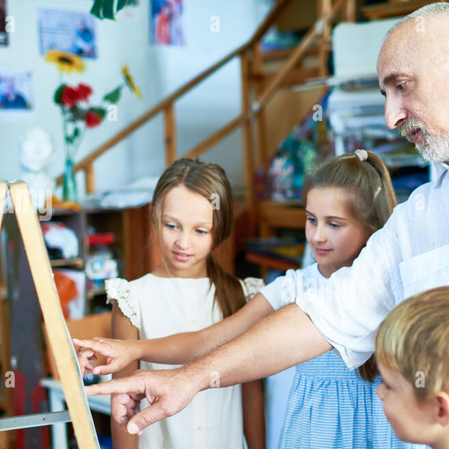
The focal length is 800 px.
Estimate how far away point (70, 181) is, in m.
4.391
